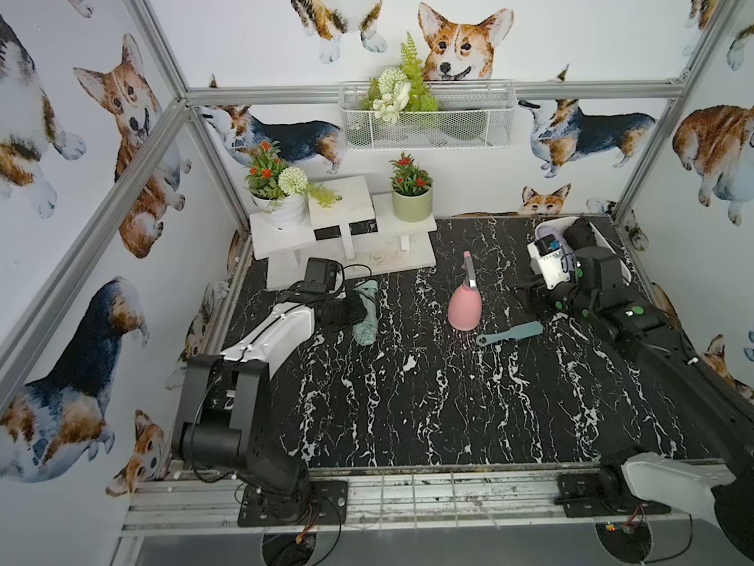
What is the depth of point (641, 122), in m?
1.042
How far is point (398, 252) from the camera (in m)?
1.145
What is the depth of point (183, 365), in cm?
94.5
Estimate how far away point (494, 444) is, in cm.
82.1
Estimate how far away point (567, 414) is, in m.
0.860
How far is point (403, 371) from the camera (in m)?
0.927
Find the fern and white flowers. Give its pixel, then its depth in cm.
(397, 91), 80.4 cm
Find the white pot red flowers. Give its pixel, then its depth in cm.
(281, 193), 89.9 cm
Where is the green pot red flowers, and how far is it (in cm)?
(412, 186), 92.6 cm
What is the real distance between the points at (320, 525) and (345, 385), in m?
0.266
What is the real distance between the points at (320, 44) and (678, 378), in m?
0.906
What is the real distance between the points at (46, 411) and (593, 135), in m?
1.262
